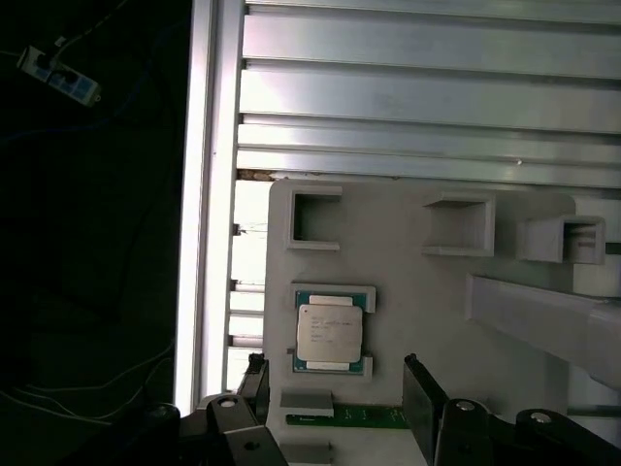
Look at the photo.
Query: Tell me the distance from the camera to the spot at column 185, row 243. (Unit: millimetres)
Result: 274
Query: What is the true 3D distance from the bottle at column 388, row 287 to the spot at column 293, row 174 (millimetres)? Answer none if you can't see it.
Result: none
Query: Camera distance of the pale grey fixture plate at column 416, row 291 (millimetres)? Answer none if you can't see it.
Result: 269
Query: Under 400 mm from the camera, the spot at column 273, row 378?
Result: Yes.
